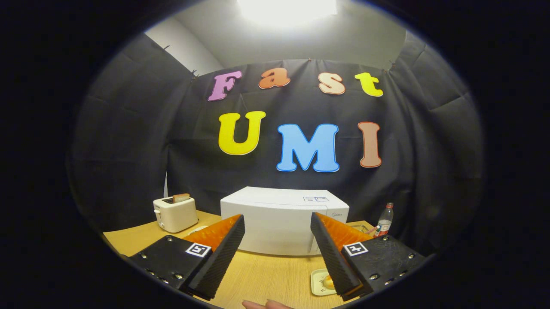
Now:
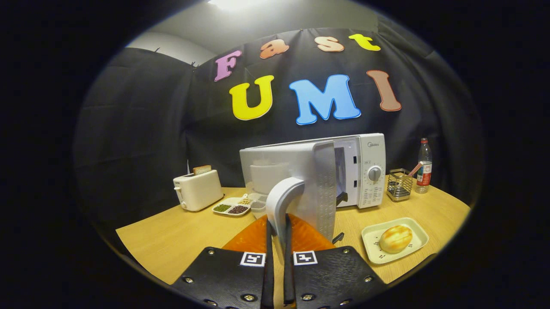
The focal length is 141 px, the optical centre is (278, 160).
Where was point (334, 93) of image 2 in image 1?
[318, 145]
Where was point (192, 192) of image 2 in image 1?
[170, 217]
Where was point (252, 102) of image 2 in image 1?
[238, 137]
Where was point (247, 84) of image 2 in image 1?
[238, 115]
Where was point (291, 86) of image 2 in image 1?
[280, 128]
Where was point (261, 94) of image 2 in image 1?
[248, 131]
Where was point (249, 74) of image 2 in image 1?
[243, 102]
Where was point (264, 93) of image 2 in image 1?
[252, 130]
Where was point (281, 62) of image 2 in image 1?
[277, 97]
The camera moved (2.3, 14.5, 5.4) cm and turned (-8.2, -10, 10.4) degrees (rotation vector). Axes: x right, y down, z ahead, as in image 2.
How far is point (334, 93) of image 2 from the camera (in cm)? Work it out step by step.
Match in image 1: (318, 145)
Lens distortion: too large to triangulate
Estimated depth ≈ 61.5 cm
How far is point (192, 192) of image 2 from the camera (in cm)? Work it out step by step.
Match in image 1: (170, 217)
Lens distortion: too large to triangulate
Estimated depth ≈ 47.6 cm
